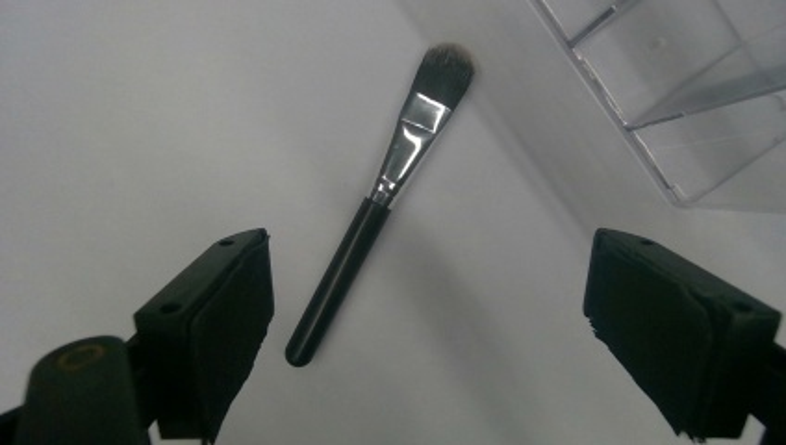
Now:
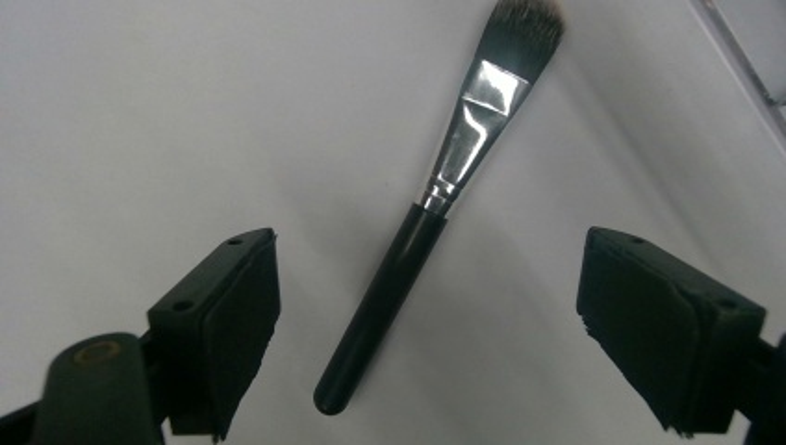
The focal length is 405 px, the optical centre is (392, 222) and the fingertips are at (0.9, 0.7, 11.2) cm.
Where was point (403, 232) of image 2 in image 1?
[357, 220]
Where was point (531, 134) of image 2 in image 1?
[454, 147]
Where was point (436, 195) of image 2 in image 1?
[381, 190]
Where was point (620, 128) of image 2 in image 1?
[521, 144]
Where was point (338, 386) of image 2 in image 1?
[305, 340]
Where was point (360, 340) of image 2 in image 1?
[323, 304]
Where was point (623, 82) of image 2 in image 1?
[522, 110]
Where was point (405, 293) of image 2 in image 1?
[356, 271]
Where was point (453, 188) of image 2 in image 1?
[394, 185]
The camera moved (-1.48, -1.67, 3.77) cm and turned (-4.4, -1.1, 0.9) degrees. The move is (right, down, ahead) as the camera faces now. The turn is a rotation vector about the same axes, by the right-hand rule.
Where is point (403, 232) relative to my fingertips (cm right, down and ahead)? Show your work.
Match in image 1: (357, 220)
Lens distortion: small
Without the rotation = (357, 220) rotated by (4.4, 1.1, -0.9) degrees = (364, 189)
Parallax in y = 189 - 232 = -43 px
Pixels from centre = 189 - 222 = -33 px
Depth = (focal length * move down - pixels from centre * move ahead) / parallax = (405 * (-1.67) - (-33) * 3.77) / (-43) = (-676.35 - (-124.41)) / (-43) = -551.94 / (-43) = 12.8 cm
Right of the camera = (x - centre x) * depth / focal length = (403 - 392) * 12.8 / 405 = 0.3 cm
Down from the camera = (y - centre y) * depth / focal length = (232 - 222) * 12.8 / 405 = 0.3 cm
From the fingertips = (right, down, depth) - fingertips = (0.3, 0.3, 12.8) - (0.9, 0.7, 11.2) = (-0.6, -0.4, 1.6) cm
Is that point where the fingertips would close? no
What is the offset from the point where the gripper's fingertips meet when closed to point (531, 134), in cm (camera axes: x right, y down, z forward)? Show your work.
Match in image 1: (454, 147)
Lens distortion: small
Without the rotation = (454, 147) rotated by (4.4, 1.1, -0.9) degrees = (462, 113)
Parallax in x = 462 - 531 = -69 px
Pixels from centre = 462 - 392 = 70 px
Depth = (focal length * move right - pixels from centre * move ahead) / parallax = (405 * (-1.48) - 70 * 3.77) / (-69) = (-599.4 - 263.9) / (-69) = -863.3 / (-69) = 12.5 cm
Right of the camera = (x - centre x) * depth / focal length = (531 - 392) * 12.5 / 405 = 4.3 cm
Down from the camera = (y - centre y) * depth / focal length = (134 - 222) * 12.5 / 405 = -2.7 cm
From the fingertips = (right, down, depth) - fingertips = (4.3, -2.7, 12.5) - (0.9, 0.7, 11.2) = (3.4, -3.4, 1.3) cm
Is that point where the fingertips would close? no
